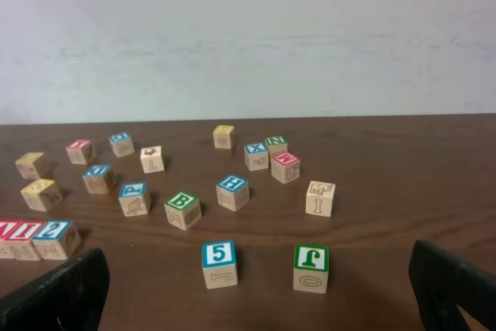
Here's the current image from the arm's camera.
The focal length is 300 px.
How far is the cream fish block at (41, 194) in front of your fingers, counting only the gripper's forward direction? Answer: 10.1 in
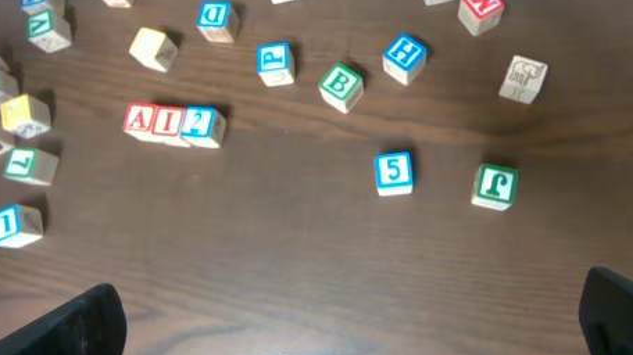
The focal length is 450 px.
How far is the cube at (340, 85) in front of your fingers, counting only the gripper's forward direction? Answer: 13.0 in
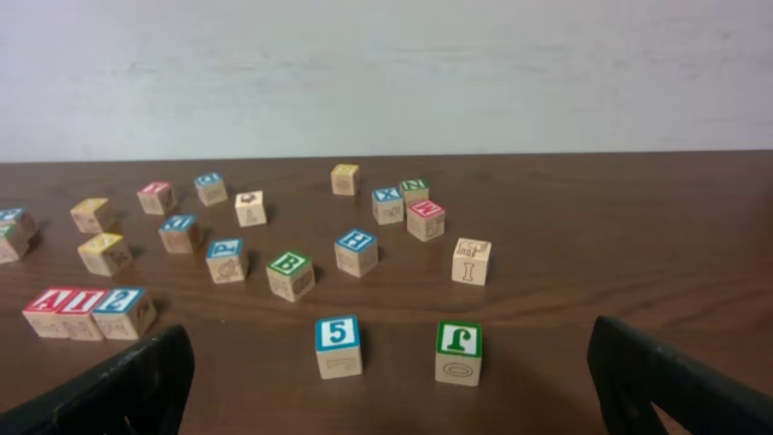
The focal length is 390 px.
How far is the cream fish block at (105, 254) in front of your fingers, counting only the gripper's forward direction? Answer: 10.1 in
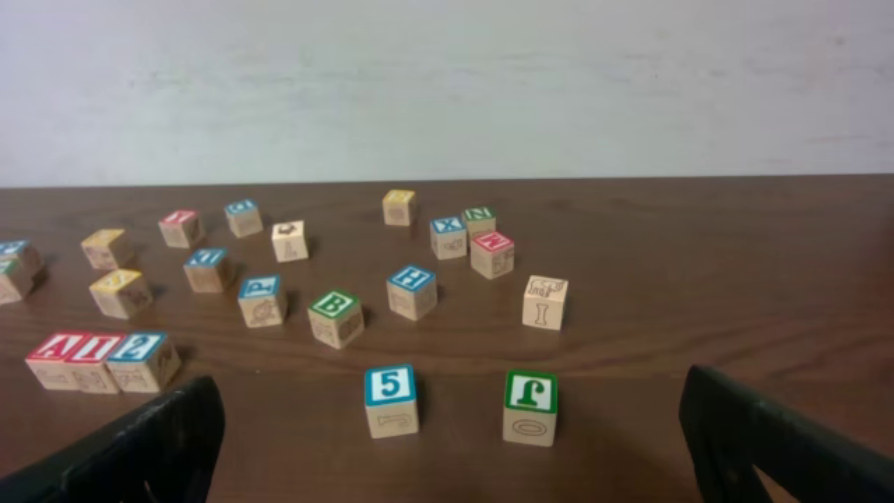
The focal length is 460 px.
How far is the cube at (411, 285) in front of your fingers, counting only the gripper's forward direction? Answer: 9.7 in
